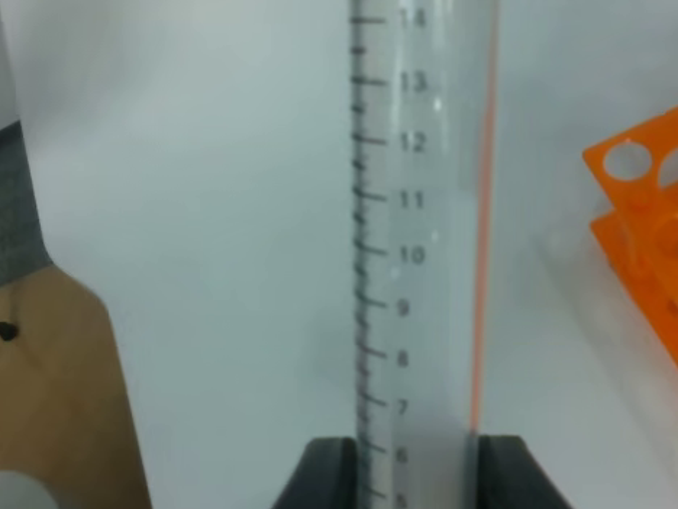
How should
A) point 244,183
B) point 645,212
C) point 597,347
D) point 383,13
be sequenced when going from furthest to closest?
point 244,183, point 597,347, point 645,212, point 383,13

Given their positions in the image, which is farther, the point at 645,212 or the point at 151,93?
the point at 151,93

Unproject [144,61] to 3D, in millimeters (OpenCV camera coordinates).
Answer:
(-107, -106, 492)

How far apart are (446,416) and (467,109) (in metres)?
0.036

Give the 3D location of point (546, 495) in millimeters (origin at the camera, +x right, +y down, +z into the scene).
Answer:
(23, 27, 97)

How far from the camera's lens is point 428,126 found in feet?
0.314

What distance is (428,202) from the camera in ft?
0.321

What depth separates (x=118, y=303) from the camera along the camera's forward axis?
41.7 centimetres

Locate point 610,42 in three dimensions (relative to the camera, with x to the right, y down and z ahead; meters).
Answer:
(0.124, -0.097, 0.399)

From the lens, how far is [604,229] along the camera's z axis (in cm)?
34.8

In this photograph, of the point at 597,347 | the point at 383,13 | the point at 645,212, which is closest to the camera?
the point at 383,13

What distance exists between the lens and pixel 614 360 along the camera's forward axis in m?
0.327

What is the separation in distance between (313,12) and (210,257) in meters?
0.148

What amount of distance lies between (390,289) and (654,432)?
9.51 inches

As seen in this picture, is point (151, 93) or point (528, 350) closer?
point (528, 350)

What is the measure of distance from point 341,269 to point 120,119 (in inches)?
6.60

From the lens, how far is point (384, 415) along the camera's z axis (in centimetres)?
10.4

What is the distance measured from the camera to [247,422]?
14.30 inches

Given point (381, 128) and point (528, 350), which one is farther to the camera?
point (528, 350)

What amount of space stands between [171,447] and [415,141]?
29.9cm

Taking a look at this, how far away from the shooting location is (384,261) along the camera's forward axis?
3.97 inches

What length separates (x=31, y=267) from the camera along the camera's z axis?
1.303 meters

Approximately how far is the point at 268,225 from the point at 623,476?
193 mm
